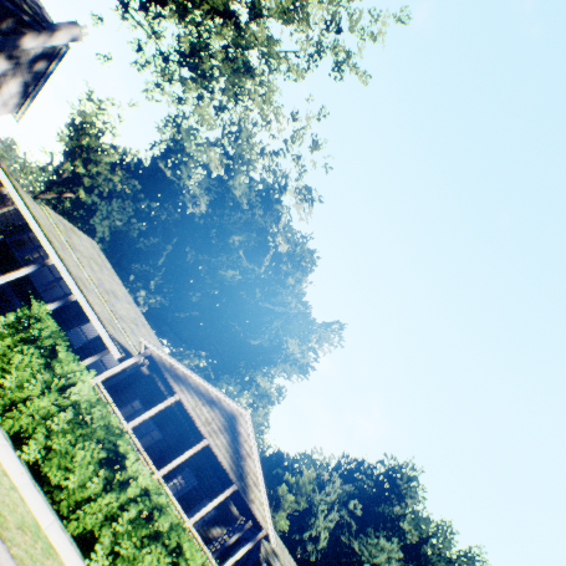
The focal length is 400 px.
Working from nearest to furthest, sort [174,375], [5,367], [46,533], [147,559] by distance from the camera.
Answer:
[46,533] < [147,559] < [5,367] < [174,375]

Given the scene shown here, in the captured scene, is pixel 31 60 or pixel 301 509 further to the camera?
pixel 301 509

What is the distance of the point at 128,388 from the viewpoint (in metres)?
21.7

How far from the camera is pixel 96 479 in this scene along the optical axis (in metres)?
8.01

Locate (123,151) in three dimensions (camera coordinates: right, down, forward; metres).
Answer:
(-16.34, -13.39, 45.00)

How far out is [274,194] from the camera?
184 ft

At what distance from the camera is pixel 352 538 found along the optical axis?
1726 inches

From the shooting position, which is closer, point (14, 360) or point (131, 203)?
point (14, 360)

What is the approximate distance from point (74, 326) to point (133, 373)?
414 cm

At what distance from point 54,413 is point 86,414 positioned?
0.63m

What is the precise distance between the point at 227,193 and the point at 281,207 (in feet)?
24.6

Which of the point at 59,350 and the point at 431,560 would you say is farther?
the point at 431,560

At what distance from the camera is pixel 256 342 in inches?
2090

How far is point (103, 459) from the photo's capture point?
8.24m

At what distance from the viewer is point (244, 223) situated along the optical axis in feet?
175

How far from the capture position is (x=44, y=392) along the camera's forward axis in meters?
8.51

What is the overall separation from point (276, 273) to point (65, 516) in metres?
46.1

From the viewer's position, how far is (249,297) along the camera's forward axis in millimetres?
57378

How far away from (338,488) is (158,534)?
4337 cm

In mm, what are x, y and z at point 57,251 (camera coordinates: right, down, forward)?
(-10170, -1267, 19383)

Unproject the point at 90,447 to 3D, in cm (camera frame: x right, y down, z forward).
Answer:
(-399, 346, 831)

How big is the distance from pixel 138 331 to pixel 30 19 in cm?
1961

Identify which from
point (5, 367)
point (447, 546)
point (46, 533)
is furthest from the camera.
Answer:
point (447, 546)
